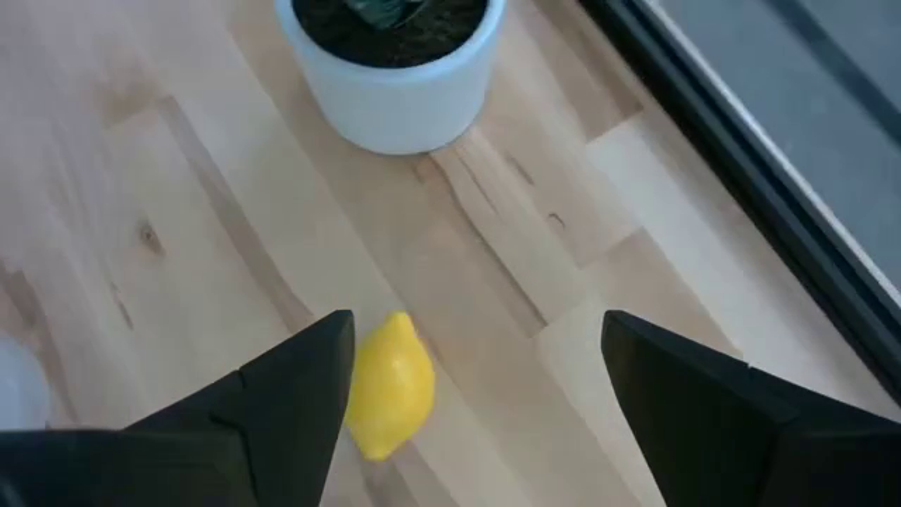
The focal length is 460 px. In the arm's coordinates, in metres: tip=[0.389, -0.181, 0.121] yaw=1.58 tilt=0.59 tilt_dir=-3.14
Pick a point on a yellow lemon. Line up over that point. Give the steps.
Yellow lemon: pixel (392, 385)
Where the gripper would land: (468, 343)
Gap right in the image ≈ -0.034 m
Gap up in the image ≈ -0.018 m
Image right, in the arm's axes = (cos(yaw), sin(yaw)) = (cos(1.58), sin(1.58)) = (-0.009, 1.000)
Image up, in the arm's axes = (-sin(yaw), cos(yaw)) = (-1.000, -0.009)
Move = gap right · image right + gap up · image up = -0.034 · (-0.009, 1.000) + (-0.018) · (-1.000, -0.009) = (0.018, -0.034) m
New position = tip + move = (0.389, -0.181) + (0.018, -0.034) = (0.407, -0.215) m
Length of the move = √(0.018² + (-0.034)²) = 0.038 m
Lined up before moving (within 0.02 m)? 0.038 ≥ 0.02, so no
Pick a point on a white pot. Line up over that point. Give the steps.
White pot: pixel (399, 110)
Where the gripper would land: (468, 343)
Gap right in the image ≈ -0.033 m
Gap up in the image ≈ 0.100 m
Image right, in the arm's axes = (cos(yaw), sin(yaw)) = (cos(1.58), sin(1.58)) = (-0.009, 1.000)
Image up, in the arm's axes = (-sin(yaw), cos(yaw)) = (-1.000, -0.009)
Move = gap right · image right + gap up · image up = -0.033 · (-0.009, 1.000) + 0.100 · (-1.000, -0.009) = (-0.100, -0.034) m
New position = tip + move = (0.389, -0.181) + (-0.100, -0.034) = (0.289, -0.215) m
Length of the move = √((-0.100)² + (-0.034)²) = 0.106 m
Lined up before moving (within 0.02 m)? 0.106 ≥ 0.02, so no
